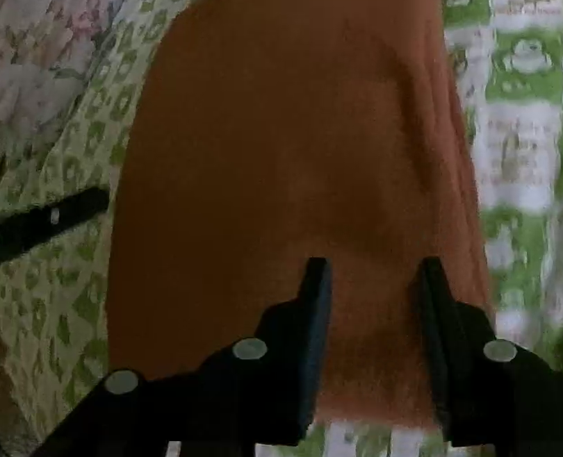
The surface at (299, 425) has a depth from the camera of 7.6 centimetres.
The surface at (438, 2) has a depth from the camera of 17.7 centimetres.
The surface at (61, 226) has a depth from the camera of 22.9 centimetres.
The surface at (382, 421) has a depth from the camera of 14.1 centimetres.
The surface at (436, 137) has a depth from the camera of 15.6 centimetres.
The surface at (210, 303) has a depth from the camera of 20.3 centimetres.
